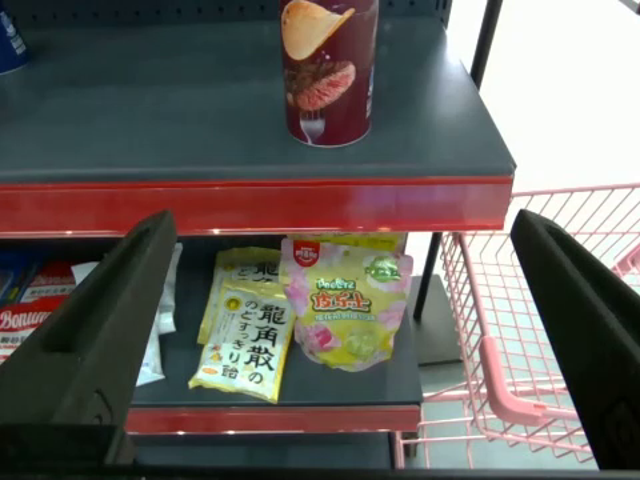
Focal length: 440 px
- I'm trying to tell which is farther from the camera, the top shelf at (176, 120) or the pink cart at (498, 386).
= pink cart
